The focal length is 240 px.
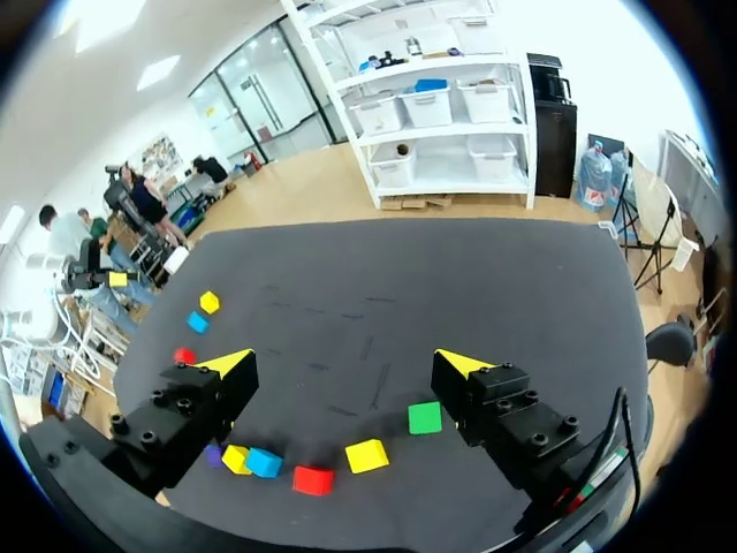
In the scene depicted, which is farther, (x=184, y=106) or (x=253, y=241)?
(x=184, y=106)

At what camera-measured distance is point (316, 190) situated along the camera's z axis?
2.38 meters

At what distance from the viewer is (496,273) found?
0.976ft

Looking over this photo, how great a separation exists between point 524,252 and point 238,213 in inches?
121.83

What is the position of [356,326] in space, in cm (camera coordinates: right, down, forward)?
(0.5, 7.9, 32.6)

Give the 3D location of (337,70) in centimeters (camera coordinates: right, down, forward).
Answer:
(-18.1, -238.3, 221.5)

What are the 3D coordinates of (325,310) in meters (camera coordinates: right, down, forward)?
(-0.042, 0.064, 0.365)

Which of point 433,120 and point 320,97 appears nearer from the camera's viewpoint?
point 433,120

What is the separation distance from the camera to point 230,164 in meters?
4.09

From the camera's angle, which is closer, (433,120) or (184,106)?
(433,120)

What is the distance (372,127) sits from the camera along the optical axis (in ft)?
4.27

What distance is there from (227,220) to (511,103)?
3207 mm

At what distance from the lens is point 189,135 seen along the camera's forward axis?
124.17 inches

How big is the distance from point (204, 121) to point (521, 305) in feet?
17.10

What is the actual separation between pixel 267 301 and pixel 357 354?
8.33 inches

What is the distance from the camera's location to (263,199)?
9.068ft

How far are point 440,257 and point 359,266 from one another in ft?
0.43

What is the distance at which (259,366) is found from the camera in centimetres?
33.1

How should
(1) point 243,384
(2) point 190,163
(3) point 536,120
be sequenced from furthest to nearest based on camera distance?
(2) point 190,163
(3) point 536,120
(1) point 243,384

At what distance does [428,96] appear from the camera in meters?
1.01

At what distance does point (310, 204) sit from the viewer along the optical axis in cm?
221.0

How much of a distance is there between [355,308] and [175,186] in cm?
432.5

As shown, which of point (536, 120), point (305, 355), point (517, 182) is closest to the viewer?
point (305, 355)
